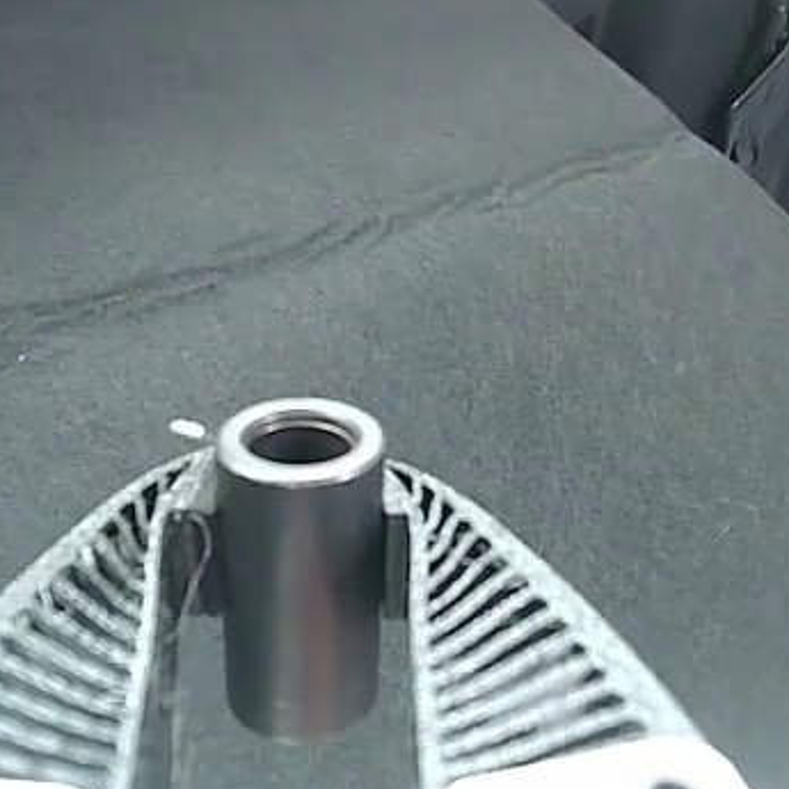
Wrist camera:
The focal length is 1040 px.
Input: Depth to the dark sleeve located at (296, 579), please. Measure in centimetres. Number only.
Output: 12.0
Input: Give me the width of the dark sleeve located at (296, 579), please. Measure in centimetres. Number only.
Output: 2.0
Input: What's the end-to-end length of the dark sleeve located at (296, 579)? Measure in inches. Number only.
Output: 1.6
